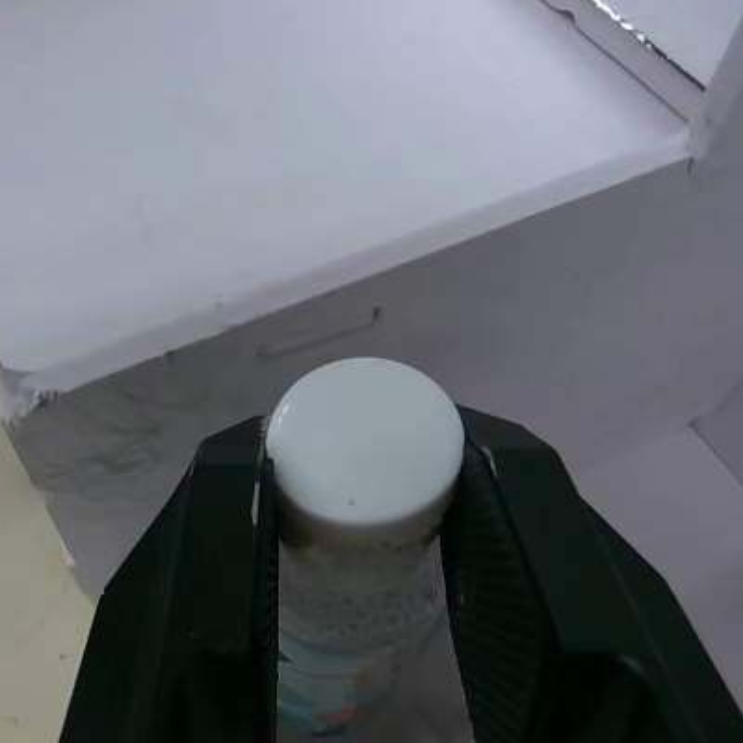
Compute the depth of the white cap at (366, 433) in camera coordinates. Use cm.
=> 8.4 cm.
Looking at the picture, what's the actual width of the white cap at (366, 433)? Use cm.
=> 2.2 cm.
